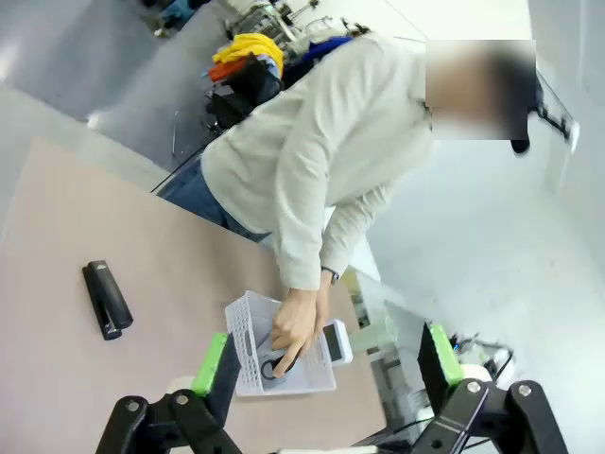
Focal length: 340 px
What is the distance between the camera and the stapler at pixel (107, 299)? Answer in a sentence.
The camera is 0.44 m from the stapler at pixel (107, 299).
What is the distance between the camera and the point at (590, 200)? Answer in a sentence.
The camera is 2.22 m from the point at (590, 200).
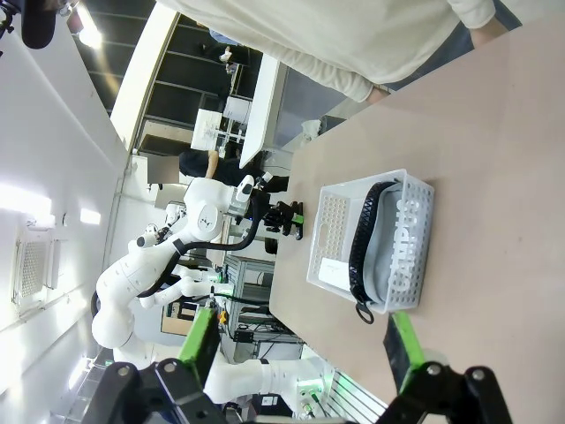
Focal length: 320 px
What is the distance between the camera and the point at (522, 62)? Answer in a sentence.
The camera is 0.30 m from the point at (522, 62).
What is the distance between the camera and the point at (491, 266)? Answer in a sentence.
The camera is 0.37 m from the point at (491, 266).
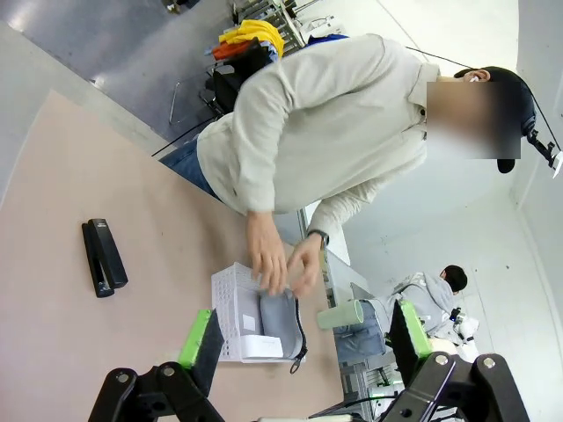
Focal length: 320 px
What is the distance between the camera and the point at (428, 219)? Answer in a sentence.
The camera is 3.65 m from the point at (428, 219).
What is the distance between the camera and the point at (532, 76)? Answer in a sentence.
The camera is 1.62 m from the point at (532, 76).
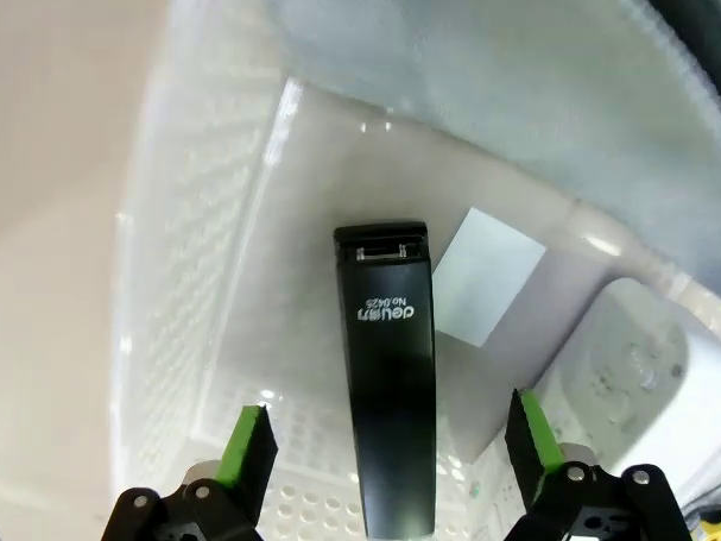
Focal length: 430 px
What is the distance between the camera and the stapler at pixel (390, 347)? Answer in a sentence.
The camera is 0.13 m from the stapler at pixel (390, 347).
What is the distance between the camera and the point at (254, 508)? Answer in a sentence.
The camera is 0.10 m from the point at (254, 508).
